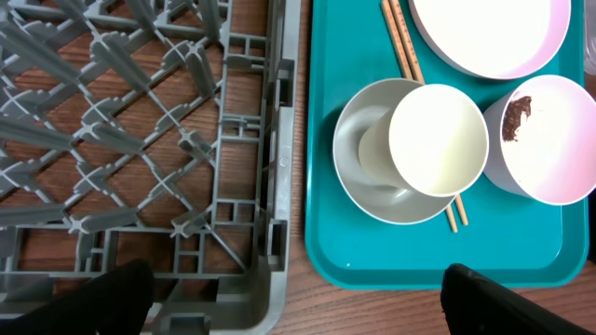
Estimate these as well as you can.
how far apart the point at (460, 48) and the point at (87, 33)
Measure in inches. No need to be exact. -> My estimate is 14 inches.
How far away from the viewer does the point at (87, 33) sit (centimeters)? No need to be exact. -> 25 centimeters or so.
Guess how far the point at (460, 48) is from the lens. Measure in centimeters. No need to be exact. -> 31 centimeters, roughly.
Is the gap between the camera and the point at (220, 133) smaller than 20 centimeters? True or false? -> false
